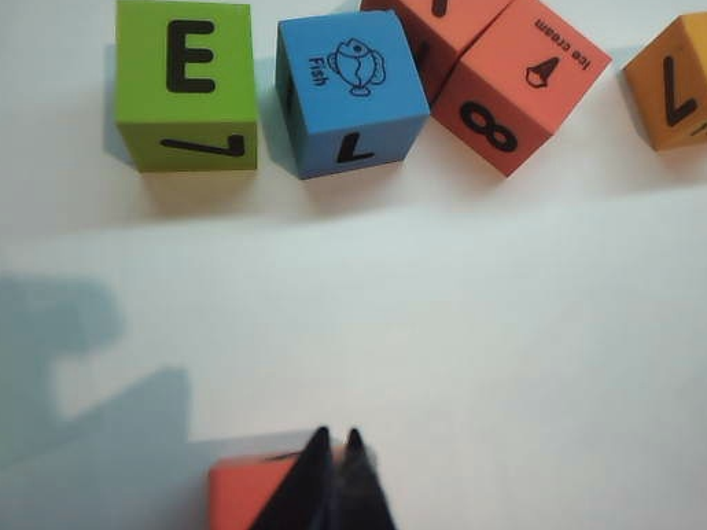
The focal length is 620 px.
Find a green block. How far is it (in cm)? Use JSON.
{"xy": [186, 106], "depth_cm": 22.8}
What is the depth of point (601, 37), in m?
0.344
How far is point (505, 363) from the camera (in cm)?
27.3
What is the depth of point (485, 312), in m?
0.279
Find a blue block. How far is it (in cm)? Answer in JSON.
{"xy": [348, 78], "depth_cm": 24.5}
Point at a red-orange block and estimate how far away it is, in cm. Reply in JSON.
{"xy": [530, 67], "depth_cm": 26.4}
